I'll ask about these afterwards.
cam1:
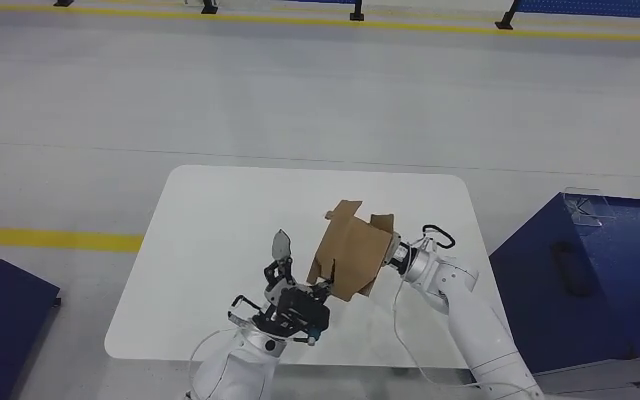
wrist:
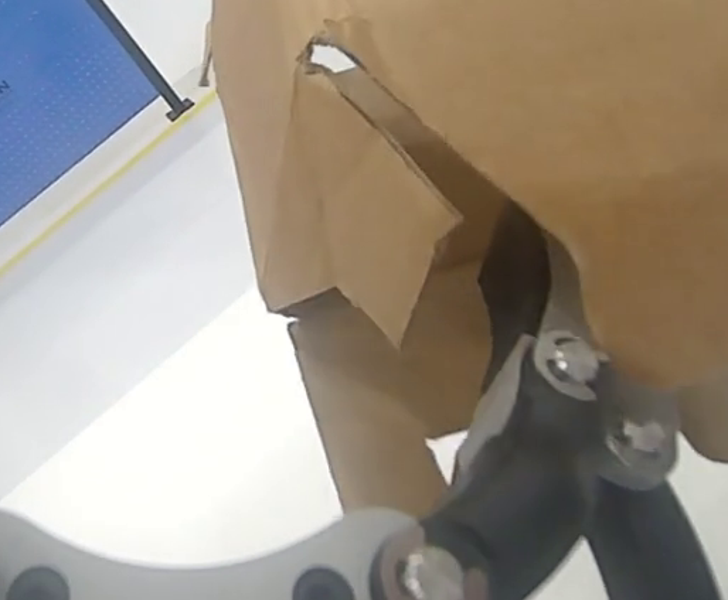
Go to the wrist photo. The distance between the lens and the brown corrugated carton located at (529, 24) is 90 mm.
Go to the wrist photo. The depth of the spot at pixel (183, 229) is 2394 mm.
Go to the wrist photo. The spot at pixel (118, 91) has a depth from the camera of 3010 mm.
